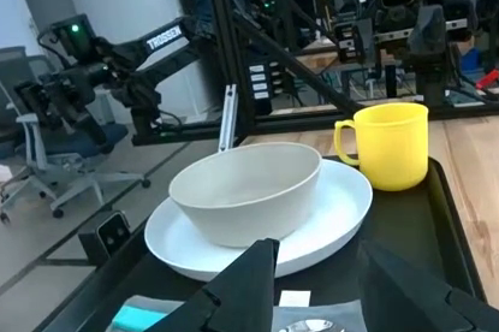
- Project the fingertip-to-bowl at pixel (247, 189) vector onto the approach axis: how long is it?
1: 0.92 meters 2: 0.59 meters 3: 0.38 meters 4: 1.44 meters
- 3
- Would you say the bowl at pixel (247, 189) is left or right of the gripper?
1: left 2: right
- 1
